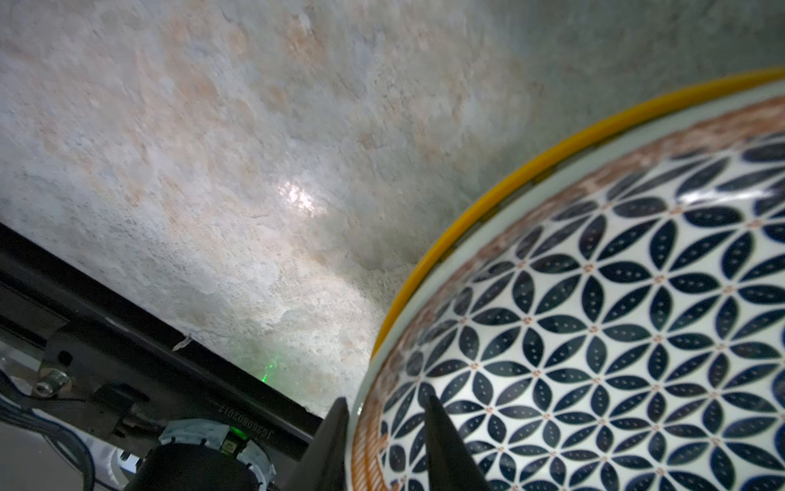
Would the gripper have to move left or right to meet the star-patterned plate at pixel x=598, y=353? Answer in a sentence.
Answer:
For alignment with the star-patterned plate at pixel x=598, y=353, the direction of travel is right.
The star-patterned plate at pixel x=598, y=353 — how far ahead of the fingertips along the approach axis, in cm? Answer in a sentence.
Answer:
Counting only the direction the gripper points, the star-patterned plate at pixel x=598, y=353 is ahead of the jaw tips by 1.9 cm.
